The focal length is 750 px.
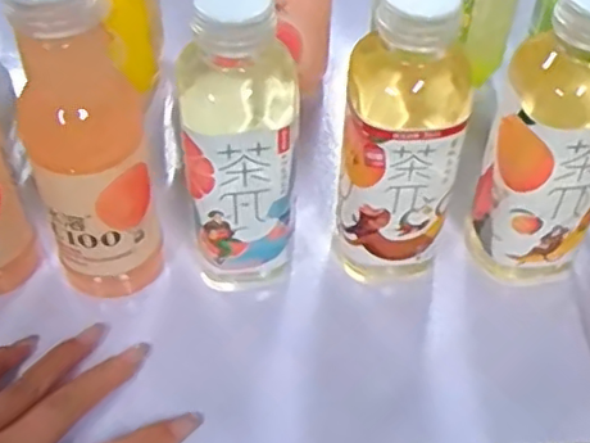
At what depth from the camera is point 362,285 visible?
48.1 cm

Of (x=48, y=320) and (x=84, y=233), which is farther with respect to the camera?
(x=48, y=320)

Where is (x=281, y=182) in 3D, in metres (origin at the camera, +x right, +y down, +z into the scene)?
(-0.007, -0.021, 0.409)

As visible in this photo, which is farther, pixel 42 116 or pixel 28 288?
pixel 28 288

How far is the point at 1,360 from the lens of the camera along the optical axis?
0.41 meters

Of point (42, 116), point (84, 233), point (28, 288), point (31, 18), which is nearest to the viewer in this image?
point (31, 18)

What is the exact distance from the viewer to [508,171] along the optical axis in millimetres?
424

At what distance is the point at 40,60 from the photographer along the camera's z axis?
36.5 cm

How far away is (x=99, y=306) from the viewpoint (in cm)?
48.2

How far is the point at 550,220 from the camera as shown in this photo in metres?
0.43

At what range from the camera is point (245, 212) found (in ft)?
1.37

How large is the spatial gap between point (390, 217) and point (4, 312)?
24.9 cm

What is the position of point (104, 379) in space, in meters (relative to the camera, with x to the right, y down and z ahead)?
(-0.102, 0.084, 0.400)

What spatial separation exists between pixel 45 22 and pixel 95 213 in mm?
108

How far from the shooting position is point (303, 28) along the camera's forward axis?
1.799 feet

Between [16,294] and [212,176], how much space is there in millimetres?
166

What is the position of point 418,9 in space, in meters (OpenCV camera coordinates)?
(0.059, -0.101, 0.355)

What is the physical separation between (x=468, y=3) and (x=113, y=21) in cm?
25.0

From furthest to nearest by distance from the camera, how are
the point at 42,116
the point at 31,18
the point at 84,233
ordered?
1. the point at 84,233
2. the point at 42,116
3. the point at 31,18

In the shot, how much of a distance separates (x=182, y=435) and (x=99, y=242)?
115 mm

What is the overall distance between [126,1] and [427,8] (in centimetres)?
24.6

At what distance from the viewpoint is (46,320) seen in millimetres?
478

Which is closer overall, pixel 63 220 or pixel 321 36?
pixel 63 220
